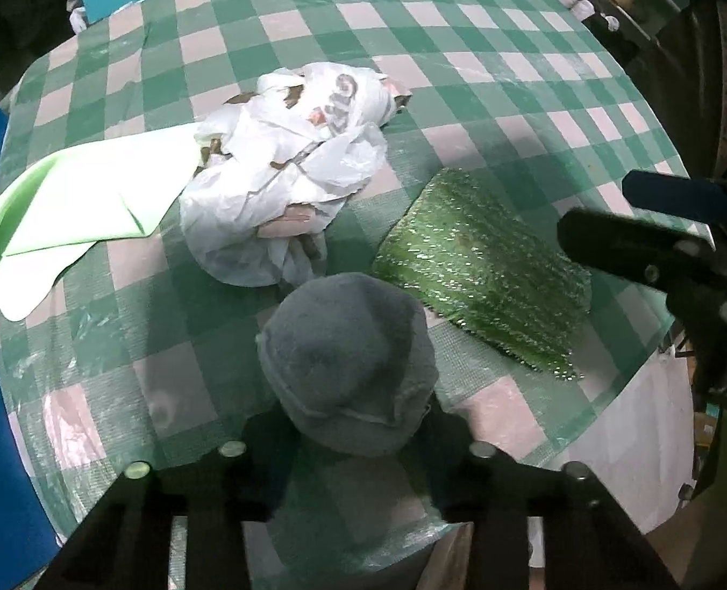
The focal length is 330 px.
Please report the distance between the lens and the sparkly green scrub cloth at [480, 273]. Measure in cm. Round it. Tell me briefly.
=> 14 centimetres, roughly.
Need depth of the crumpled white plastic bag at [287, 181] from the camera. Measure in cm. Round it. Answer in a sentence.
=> I'd say 12 centimetres.
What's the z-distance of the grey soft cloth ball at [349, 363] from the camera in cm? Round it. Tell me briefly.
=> Close to 8 centimetres.
